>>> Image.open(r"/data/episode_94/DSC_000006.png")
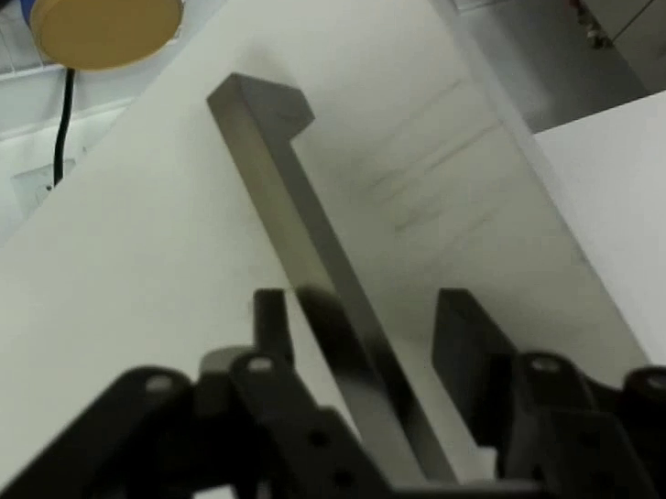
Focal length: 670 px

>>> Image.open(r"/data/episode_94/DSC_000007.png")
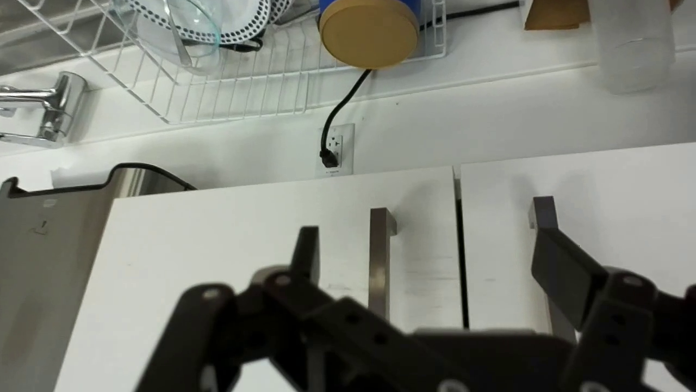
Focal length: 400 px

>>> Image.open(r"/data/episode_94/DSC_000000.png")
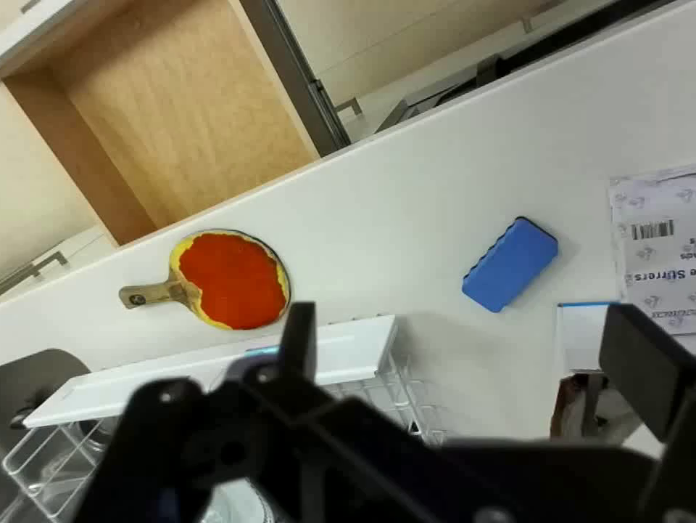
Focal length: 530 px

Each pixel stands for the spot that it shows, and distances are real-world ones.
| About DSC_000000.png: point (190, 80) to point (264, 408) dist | 85.4 centimeters |
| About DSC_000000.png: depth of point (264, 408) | 10.5 centimeters |
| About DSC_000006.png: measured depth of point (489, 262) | 17.6 centimeters |
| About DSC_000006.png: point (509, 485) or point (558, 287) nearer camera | Point (509, 485) |
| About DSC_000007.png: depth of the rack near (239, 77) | 87.2 centimeters |
